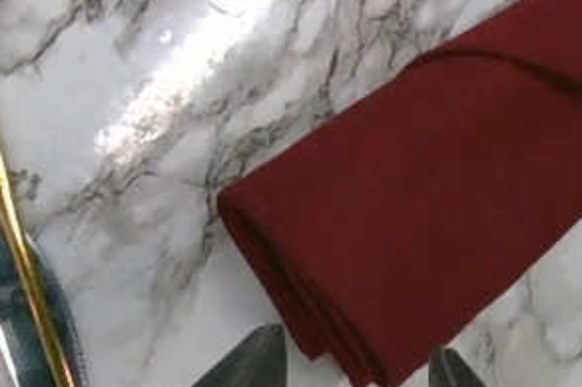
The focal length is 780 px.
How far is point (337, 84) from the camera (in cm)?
28.9
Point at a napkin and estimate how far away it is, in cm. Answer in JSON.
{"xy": [377, 232], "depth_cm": 25.3}
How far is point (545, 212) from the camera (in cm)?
28.9
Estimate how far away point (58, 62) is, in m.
0.249
